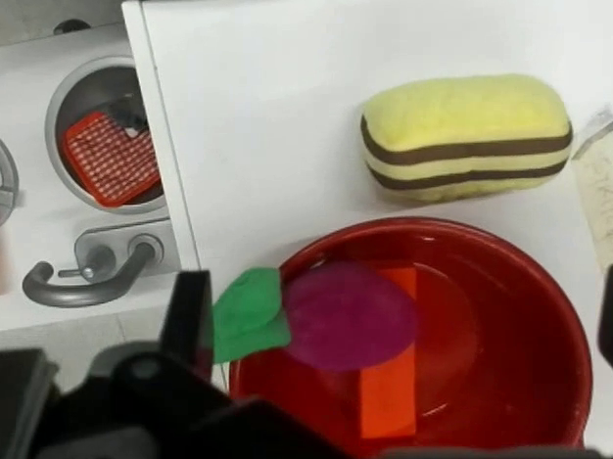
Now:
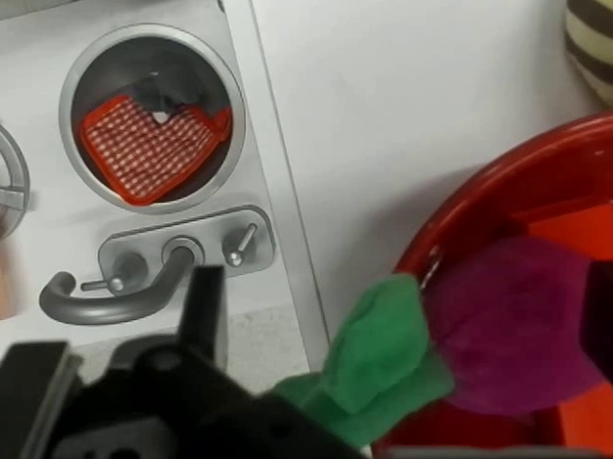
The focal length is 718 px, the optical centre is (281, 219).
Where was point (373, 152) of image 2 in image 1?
[244, 207]
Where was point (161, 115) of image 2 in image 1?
[131, 131]
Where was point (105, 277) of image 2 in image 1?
[79, 266]
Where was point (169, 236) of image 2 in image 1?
[135, 233]
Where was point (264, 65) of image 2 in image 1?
[172, 147]
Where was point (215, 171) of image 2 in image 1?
hidden
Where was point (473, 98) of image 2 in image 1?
[309, 175]
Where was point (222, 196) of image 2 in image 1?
hidden
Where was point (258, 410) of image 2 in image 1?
on the gripper
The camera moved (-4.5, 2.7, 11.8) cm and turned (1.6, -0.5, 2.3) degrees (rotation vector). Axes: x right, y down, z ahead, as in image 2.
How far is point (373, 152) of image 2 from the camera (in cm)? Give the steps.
Same point in image 1: (244, 207)
Lens distortion: small
Corrected for the turn = (244, 207) rotated by (-1.6, 0.5, -2.3) degrees = (250, 228)
Shift in x = 250 − 373 = -123 px
Pixels from centre = 250 − 281 = -31 px
Depth = (focal length × move right − pixels from centre × move ahead) / shift = (718 × (-4.5) − (-31) × 11.8) / (-123) = (-3231 − (-365.8)) / (-123) = -2865.2 / (-123) = 23.3 cm
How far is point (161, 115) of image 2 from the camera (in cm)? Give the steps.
Same point in image 1: (131, 131)
Lens distortion: small
Corrected for the turn = (131, 131) rotated by (-1.6, 0.5, -2.3) degrees = (135, 157)
Shift in y = 157 − 115 = 42 px
Pixels from centre = 157 − 219 = -62 px
Depth = (focal length × move down − pixels from centre × move ahead) / shift = (718 × 2.7 − (-62) × 11.8) / 42 = (1938.6 − (-731.6)) / 42 = 2670.2 / 42 = 63.6 cm
